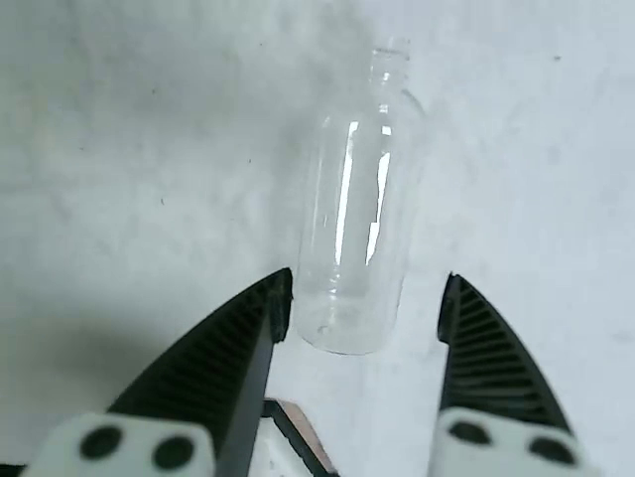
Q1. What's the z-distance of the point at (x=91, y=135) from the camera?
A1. Roughly 17.7 cm.

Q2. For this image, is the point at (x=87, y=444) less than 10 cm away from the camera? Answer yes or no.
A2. Yes.

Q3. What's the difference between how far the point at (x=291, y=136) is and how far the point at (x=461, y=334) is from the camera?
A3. Roughly 7.4 cm.

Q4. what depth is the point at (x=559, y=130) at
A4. Roughly 17.8 cm.

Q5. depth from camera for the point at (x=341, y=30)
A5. Roughly 16.5 cm.

